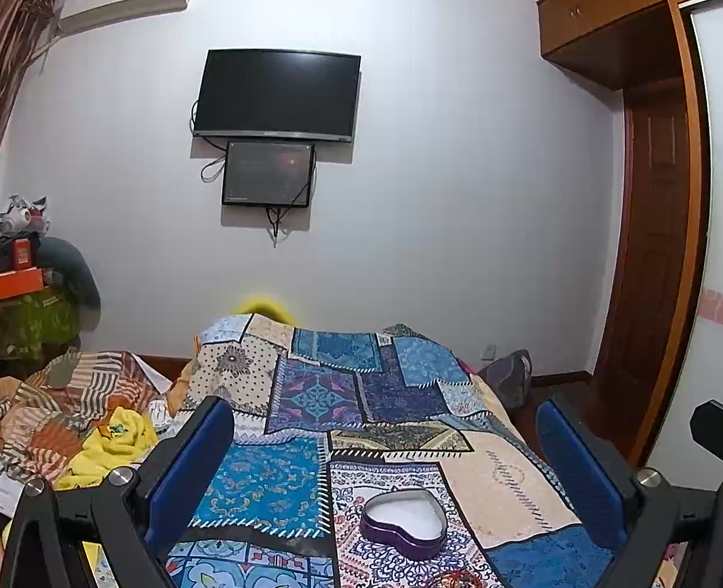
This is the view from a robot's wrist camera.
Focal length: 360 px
Determine the distance from point (303, 549) to point (316, 239). Answer in m. Answer: Around 1.46 m, point to point.
Determine the distance from point (582, 23) to point (136, 458). Answer in m. Answer: Around 2.41 m, point to point.
Determine the distance from point (521, 155) to point (630, 228). Answer in m. Answer: Around 0.87 m, point to point.
what is distance of point (582, 23) to the camera
Answer in m. Answer: Maybe 1.21 m.
Answer this for the image: point (313, 402) closer to the camera than point (316, 239)? Answer: yes
Point (630, 228) vs point (136, 458): is the first one nearer the camera? Answer: no
depth from camera for point (303, 549)
Answer in m. Answer: The camera is 0.33 m from point (303, 549).
